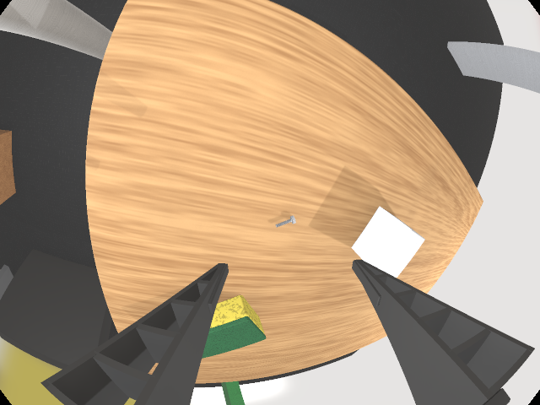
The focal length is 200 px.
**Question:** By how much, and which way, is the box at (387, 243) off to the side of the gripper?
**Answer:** 0.112 meters to the right

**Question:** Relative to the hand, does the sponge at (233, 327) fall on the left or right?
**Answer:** Left

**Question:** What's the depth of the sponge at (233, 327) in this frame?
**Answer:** 0.180 meters

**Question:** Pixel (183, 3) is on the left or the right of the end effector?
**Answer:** Left

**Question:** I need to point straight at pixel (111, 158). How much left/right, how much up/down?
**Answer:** 0.125 meters to the left, then 0.067 meters up

